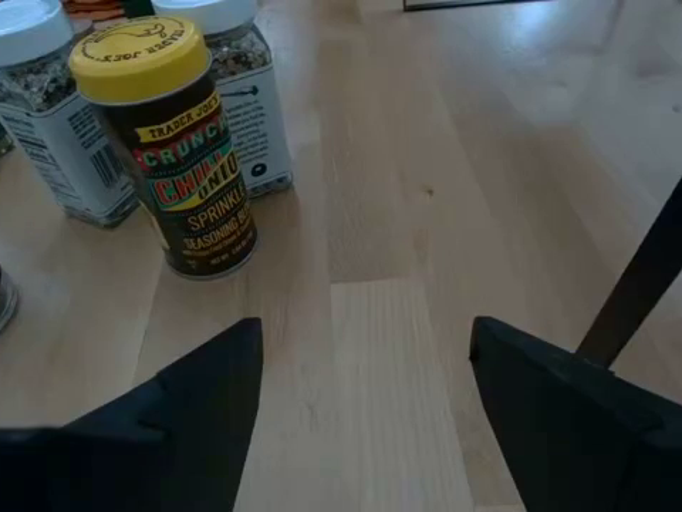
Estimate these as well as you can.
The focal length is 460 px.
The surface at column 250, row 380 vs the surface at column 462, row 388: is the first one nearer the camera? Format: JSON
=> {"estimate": true}
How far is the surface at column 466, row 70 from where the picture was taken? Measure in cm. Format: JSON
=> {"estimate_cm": 35.1}
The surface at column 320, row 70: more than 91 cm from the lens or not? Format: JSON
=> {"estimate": false}
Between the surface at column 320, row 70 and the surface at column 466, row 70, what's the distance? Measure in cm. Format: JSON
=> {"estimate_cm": 11.2}
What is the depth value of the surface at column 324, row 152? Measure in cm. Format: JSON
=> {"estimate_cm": 29.2}
